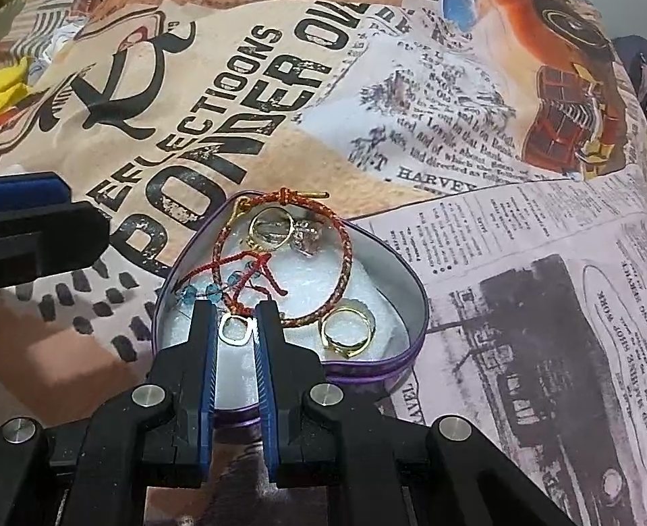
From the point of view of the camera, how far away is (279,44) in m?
0.274

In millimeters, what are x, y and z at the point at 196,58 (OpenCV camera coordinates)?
(-85, -143, 258)

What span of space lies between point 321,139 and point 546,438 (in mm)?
187

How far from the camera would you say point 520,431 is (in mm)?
150

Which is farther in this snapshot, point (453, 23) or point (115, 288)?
point (453, 23)

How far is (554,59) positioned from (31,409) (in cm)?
58.0

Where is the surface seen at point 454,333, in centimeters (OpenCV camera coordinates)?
(6.0, 3.2, 18.0)

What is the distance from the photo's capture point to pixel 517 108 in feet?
0.905

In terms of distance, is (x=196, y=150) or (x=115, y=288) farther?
(x=196, y=150)

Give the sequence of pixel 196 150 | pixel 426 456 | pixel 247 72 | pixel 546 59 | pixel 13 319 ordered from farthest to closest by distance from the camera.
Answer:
pixel 546 59 > pixel 247 72 > pixel 196 150 > pixel 13 319 > pixel 426 456

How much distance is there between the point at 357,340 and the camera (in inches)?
5.95

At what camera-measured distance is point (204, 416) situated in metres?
0.076

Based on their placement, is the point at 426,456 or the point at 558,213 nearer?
the point at 426,456

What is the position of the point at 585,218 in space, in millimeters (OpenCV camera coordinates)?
(167, -21, 223)

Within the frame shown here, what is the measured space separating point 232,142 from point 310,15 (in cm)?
15.4

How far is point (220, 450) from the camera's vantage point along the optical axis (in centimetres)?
14.2

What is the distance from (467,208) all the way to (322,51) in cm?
15.4

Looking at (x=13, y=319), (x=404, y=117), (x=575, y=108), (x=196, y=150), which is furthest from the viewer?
(x=575, y=108)

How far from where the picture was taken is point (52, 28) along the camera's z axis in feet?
2.196

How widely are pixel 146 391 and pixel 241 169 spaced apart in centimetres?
15.2

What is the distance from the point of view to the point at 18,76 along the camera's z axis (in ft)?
1.394

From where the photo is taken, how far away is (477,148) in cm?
26.0

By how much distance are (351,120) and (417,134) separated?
0.044 metres
